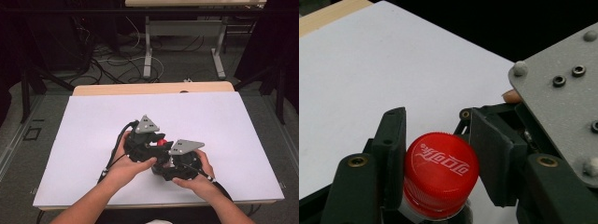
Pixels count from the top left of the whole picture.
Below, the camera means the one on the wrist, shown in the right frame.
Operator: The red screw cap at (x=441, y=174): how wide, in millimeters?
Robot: Approximately 32 mm.
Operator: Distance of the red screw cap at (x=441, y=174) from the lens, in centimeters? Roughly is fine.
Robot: Approximately 10 cm.
